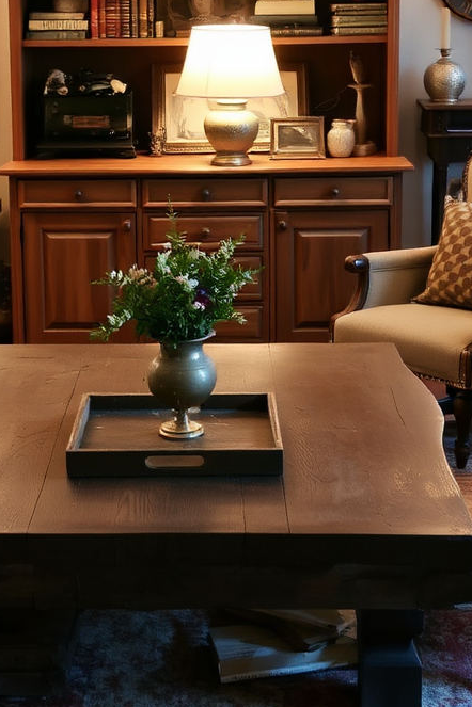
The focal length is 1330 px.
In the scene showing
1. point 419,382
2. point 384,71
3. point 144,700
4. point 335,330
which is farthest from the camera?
point 384,71

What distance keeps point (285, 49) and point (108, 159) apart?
3.05 ft

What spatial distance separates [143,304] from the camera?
297 cm

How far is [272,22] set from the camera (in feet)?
18.0

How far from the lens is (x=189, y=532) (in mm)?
2687

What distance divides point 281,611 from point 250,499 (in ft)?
1.72

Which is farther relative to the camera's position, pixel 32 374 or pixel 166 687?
pixel 32 374

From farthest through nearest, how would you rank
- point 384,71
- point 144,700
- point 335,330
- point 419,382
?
1. point 384,71
2. point 335,330
3. point 419,382
4. point 144,700

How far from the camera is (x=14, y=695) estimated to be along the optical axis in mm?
3047

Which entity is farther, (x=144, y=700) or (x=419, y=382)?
(x=419, y=382)

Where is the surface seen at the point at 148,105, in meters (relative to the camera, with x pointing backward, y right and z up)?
(-5.82, -0.38, 1.10)

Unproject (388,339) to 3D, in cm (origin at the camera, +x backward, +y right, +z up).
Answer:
(-451, 51, 5)

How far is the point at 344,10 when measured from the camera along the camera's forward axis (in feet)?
17.8

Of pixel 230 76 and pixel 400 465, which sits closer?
pixel 400 465

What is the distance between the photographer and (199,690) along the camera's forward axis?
10.1ft

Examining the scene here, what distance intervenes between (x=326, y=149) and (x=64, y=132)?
1.11m

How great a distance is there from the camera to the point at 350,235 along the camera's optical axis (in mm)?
5360

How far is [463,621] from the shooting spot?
3.43 metres

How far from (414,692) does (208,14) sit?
3.47 metres

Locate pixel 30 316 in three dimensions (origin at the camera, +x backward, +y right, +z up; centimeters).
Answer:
(-541, -84, 15)

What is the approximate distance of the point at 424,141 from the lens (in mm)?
5785

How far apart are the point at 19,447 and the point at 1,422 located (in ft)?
0.60

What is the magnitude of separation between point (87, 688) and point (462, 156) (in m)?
3.18
